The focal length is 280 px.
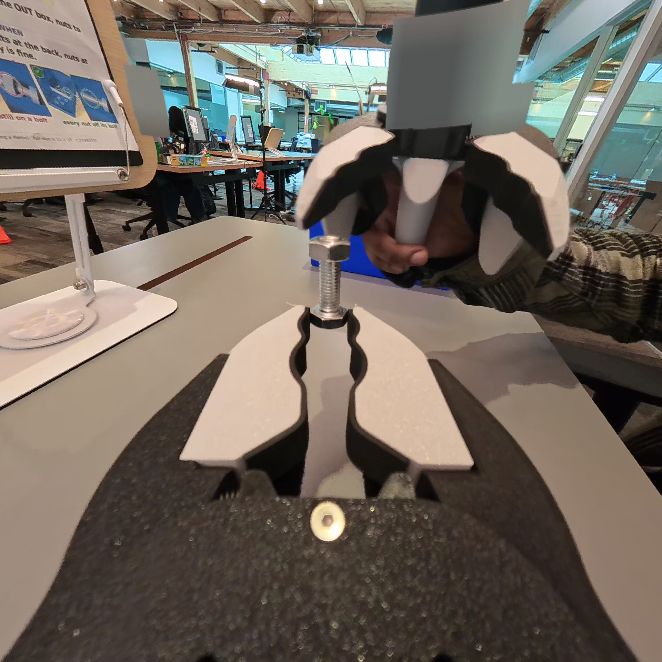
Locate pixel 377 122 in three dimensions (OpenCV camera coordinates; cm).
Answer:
(2.8, -12.6, 16.7)

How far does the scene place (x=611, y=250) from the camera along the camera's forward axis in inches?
10.95

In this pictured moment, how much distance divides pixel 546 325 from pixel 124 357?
241.9 cm

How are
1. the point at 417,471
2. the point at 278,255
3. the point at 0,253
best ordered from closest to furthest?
the point at 417,471, the point at 278,255, the point at 0,253

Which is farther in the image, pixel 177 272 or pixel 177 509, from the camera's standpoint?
pixel 177 272

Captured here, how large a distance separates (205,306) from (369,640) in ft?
1.31

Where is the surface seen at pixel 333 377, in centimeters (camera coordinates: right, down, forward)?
(0.3, 4.9, 29.1)

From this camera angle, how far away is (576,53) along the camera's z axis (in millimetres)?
4123

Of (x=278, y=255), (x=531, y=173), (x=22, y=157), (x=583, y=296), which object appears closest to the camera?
(x=531, y=173)

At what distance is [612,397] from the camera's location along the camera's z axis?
0.43 meters

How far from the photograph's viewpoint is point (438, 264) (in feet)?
0.80

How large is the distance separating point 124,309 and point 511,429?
458mm

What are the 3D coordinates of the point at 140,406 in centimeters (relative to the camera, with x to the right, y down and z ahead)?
(-16.4, 6.5, 23.9)

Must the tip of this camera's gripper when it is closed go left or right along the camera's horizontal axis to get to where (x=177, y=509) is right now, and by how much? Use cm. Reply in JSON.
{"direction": "left", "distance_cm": 2.9}

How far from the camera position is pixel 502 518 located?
5.4cm

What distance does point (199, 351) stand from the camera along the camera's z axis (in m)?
0.31

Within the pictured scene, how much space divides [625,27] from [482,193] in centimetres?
573.2

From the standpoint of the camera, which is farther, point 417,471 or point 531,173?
point 531,173

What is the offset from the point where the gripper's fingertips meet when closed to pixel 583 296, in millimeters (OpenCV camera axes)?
(257, -25, 138)

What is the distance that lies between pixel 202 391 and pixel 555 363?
1.369 feet

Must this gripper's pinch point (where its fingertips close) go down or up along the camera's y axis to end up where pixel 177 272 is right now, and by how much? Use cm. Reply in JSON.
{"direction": "up", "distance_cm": 8.9}

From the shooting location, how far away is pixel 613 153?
2.97 m

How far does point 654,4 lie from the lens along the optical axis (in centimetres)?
252.7

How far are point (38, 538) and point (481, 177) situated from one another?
313mm

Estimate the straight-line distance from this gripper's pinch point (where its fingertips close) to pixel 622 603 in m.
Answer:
0.23

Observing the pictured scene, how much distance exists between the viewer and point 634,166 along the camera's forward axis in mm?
2754
